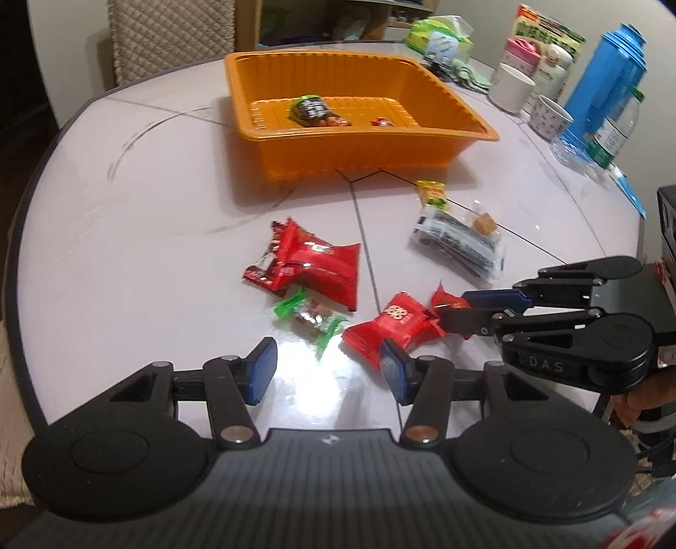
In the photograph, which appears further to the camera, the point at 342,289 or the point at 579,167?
the point at 579,167

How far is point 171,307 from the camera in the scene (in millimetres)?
209

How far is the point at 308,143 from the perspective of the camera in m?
0.255

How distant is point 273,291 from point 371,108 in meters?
0.313

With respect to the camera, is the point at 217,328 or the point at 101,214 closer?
the point at 217,328

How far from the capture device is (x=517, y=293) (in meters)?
0.195

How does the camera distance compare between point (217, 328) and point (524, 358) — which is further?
point (217, 328)

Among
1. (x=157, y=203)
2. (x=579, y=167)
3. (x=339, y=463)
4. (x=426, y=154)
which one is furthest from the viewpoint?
(x=579, y=167)

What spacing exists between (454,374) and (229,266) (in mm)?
190

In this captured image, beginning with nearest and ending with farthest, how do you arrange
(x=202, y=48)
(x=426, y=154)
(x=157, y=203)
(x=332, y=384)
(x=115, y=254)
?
(x=332, y=384) → (x=115, y=254) → (x=157, y=203) → (x=426, y=154) → (x=202, y=48)

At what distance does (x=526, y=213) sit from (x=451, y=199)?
0.117m

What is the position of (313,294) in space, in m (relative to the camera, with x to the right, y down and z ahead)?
(-0.012, 0.020, 0.229)

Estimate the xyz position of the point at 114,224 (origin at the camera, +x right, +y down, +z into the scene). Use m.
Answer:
(-0.199, -0.039, 0.238)

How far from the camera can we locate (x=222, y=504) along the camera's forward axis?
0.130 ft

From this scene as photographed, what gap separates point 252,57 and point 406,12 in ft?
4.237

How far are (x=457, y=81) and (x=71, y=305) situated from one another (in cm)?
73.6

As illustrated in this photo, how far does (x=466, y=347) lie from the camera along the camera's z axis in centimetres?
22.9

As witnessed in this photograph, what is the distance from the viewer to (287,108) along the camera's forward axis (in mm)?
368

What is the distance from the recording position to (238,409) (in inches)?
2.75

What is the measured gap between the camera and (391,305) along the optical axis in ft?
0.705

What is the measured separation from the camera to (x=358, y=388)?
7.93 inches

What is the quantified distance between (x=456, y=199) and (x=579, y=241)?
21.1 centimetres

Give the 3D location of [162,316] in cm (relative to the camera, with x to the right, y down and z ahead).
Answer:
(-12.3, 3.6, 20.4)
